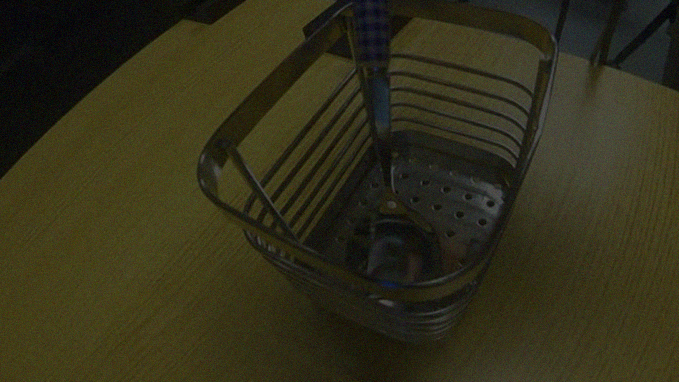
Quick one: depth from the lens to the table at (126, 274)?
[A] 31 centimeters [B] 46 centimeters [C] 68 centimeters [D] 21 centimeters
D
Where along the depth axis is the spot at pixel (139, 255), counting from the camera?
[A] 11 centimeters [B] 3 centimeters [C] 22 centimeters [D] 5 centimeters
C
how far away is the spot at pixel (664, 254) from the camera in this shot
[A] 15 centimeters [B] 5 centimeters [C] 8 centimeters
A
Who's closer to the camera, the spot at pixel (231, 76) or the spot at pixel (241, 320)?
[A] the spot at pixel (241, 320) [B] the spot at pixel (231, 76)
A
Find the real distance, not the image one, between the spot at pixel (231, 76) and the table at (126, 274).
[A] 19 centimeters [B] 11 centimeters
A
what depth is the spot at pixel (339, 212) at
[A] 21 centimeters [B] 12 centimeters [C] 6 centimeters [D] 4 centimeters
A
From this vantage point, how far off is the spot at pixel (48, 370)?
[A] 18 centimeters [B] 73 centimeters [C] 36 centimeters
A
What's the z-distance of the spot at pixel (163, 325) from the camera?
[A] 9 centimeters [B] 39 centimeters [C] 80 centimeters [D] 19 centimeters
D
